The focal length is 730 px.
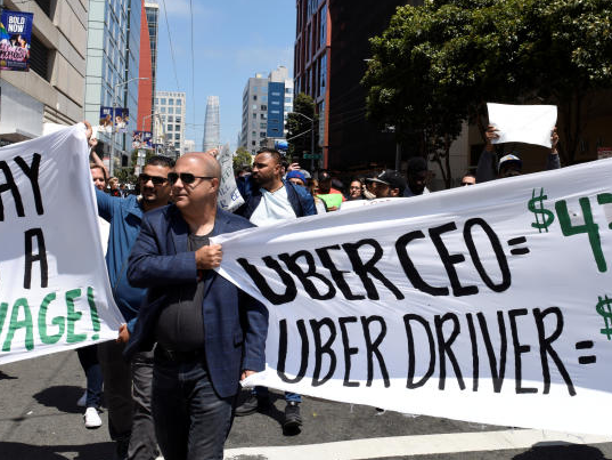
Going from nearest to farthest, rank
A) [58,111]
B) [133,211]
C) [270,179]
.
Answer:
[133,211] → [270,179] → [58,111]

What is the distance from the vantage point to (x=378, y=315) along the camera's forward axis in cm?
348

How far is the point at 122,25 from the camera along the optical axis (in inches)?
2987

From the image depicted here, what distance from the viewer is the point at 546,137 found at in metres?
9.54

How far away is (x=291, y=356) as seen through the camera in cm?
359

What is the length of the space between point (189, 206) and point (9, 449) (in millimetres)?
2686

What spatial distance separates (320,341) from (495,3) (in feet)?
63.3

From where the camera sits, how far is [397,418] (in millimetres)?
5691

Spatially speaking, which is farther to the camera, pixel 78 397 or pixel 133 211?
pixel 78 397

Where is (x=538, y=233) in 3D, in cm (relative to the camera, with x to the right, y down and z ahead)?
(105, 2, 322)

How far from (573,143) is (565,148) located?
2.74ft

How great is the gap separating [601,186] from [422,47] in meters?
21.4

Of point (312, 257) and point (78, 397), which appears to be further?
point (78, 397)

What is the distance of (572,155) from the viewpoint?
1939 cm

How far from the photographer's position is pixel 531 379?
10.5 ft

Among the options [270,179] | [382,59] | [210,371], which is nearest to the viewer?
[210,371]

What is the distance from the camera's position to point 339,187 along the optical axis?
9.87 metres

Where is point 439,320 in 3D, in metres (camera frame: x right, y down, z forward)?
(0.62, 0.42, 3.37)

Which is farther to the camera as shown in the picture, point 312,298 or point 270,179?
point 270,179

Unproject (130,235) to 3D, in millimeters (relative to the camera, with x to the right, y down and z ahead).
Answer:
(-1117, 31, 4803)

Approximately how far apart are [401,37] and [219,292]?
2402 cm

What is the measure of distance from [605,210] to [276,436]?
10.2 ft

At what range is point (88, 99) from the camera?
6120 cm
